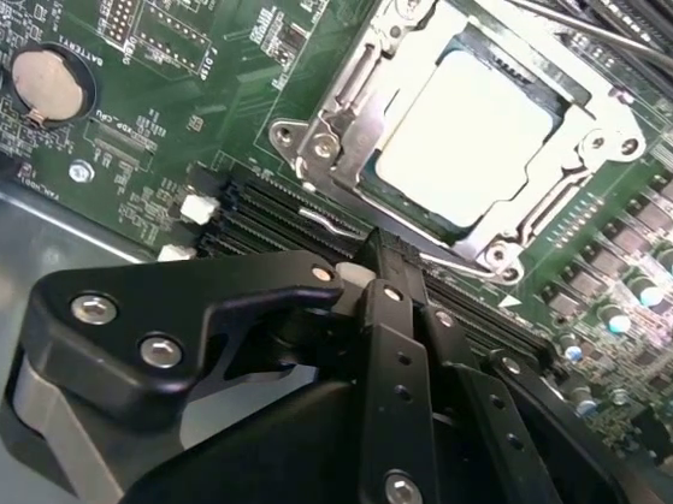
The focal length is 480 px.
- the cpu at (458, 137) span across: 4cm
